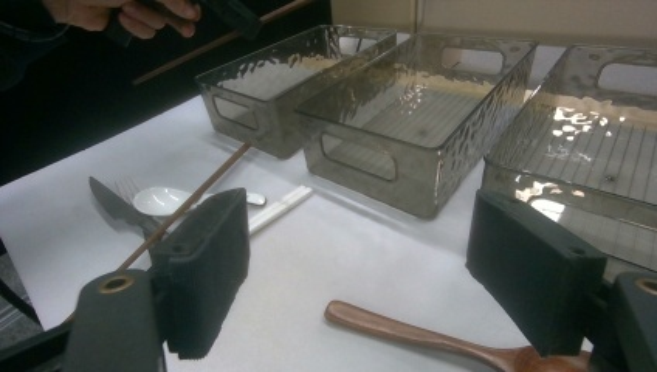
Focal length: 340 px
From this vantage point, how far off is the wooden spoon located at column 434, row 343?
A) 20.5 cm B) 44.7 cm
A

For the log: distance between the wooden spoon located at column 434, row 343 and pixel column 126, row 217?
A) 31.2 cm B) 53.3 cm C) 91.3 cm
A

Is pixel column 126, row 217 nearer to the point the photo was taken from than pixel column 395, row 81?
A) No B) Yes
B

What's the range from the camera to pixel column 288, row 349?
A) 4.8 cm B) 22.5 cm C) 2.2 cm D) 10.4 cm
B

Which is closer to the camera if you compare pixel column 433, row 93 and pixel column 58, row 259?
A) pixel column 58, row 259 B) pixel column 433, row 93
A

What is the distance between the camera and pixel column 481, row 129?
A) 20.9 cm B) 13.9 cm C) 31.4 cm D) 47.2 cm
C

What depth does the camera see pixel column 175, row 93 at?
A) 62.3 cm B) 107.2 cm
A

